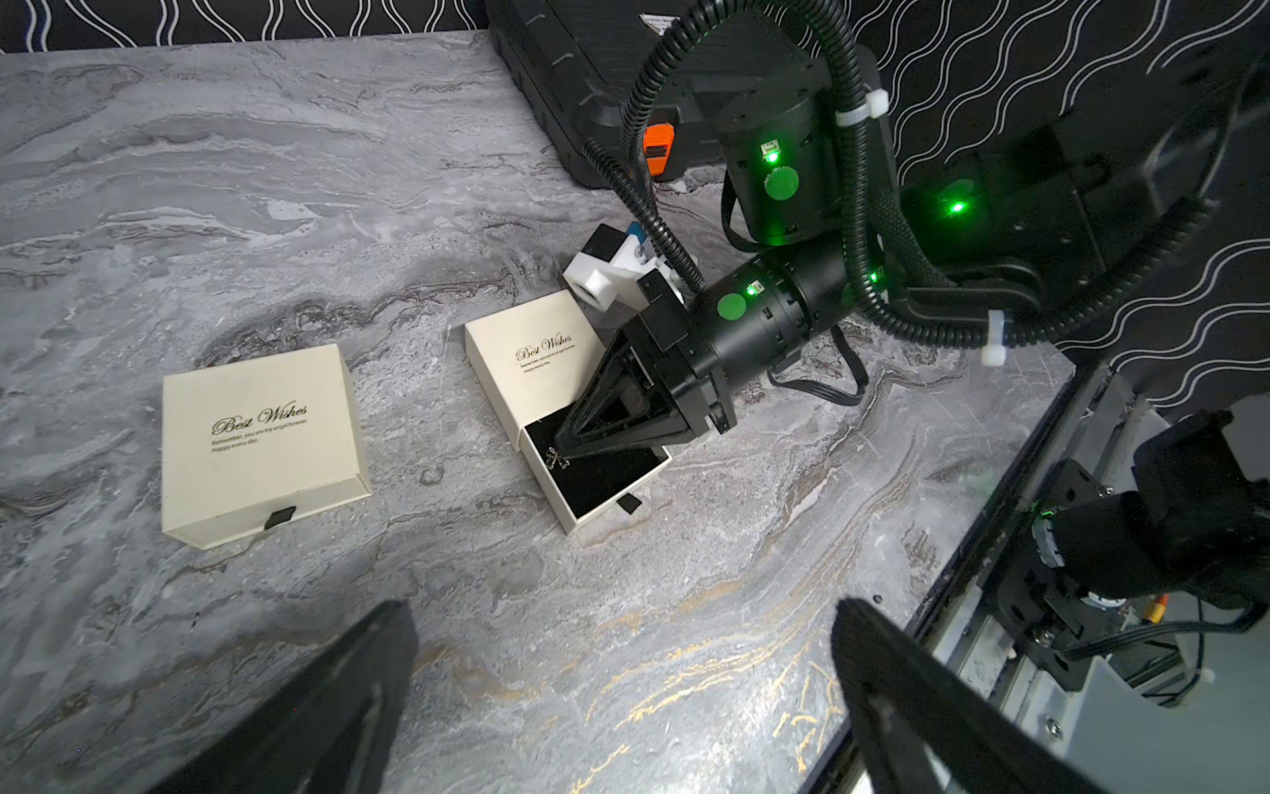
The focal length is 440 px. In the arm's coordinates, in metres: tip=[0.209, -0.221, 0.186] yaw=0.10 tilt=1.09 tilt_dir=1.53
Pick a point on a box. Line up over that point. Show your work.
Box: pixel (262, 431)
Spot straight below the gripper: (538, 669)
Gap right in the image ≈ -0.154 m
Gap up in the image ≈ 0.093 m
Image right, in the arm's axes = (cos(yaw), sin(yaw)) = (cos(0.10), sin(0.10)) = (0.995, 0.100)
Image up, in the arm's axes = (-sin(yaw), cos(yaw)) = (-0.100, 0.995)
Move = gap right × image right + gap up × image up = -0.154 × (0.995, 0.100) + 0.093 × (-0.100, 0.995) = (-0.163, 0.077) m
Goal = tip + move = (0.209, -0.221) + (-0.163, 0.077) = (0.046, -0.144) m
Distance to move = √((-0.163)² + 0.077²) = 0.180 m
Already lined up (within 0.02 m)? 0.180 ≥ 0.02, so no
